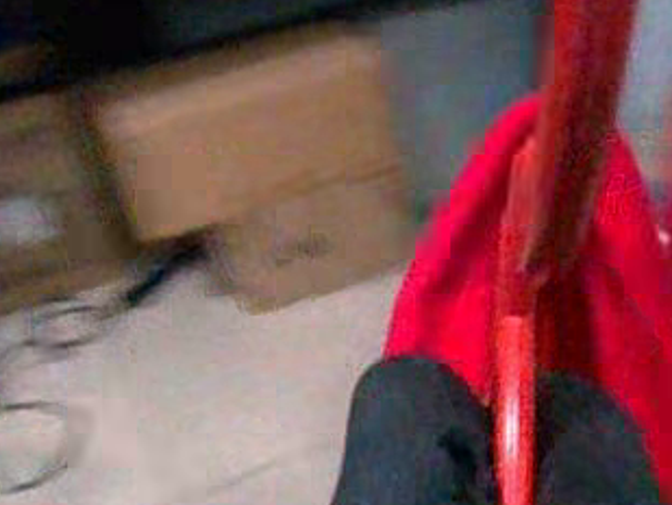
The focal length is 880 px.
the depth at point (442, 233)? Report lengths in cm.
Answer:
12.9 cm
distance from point (451, 464) to point (551, 264)? Report lengths in cm.
Answer:
2.1 cm
How far does point (599, 48) sit from point (564, 434)? Report lengths in cm.
Answer:
3.3 cm
Please determine how far apart point (420, 471) and point (490, 479) are. Report lengths in cm.
Answer:
0.7 cm
How far away does point (451, 464) sit from the point where this was shot? Report lengths in cm.
Answer:
6.9 cm
What's the camera's distance to point (551, 264)? Report lengths in cm.
Answer:
7.8 cm
what depth is point (420, 471) at
Report lengths in cm.
Answer:
6.8 cm
